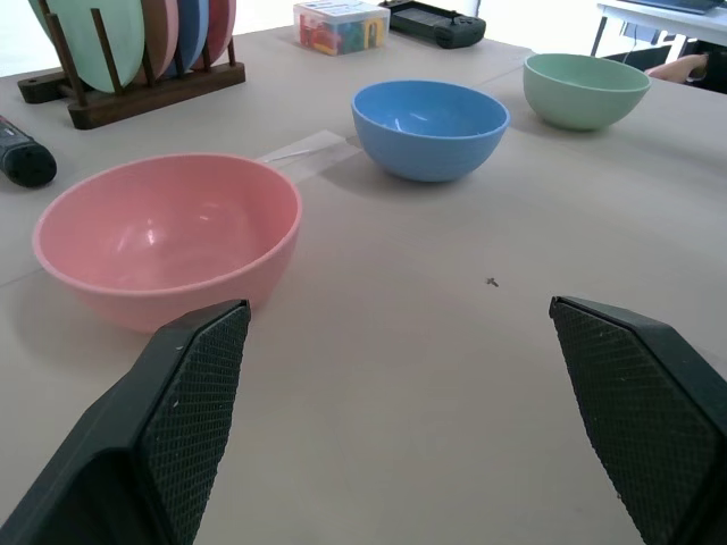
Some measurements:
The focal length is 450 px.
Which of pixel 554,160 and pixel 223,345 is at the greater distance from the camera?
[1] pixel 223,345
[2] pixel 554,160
2

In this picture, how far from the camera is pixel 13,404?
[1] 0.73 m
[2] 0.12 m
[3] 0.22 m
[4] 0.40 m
3

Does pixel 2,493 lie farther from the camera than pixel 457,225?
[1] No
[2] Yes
1

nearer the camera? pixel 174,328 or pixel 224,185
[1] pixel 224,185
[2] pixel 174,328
2

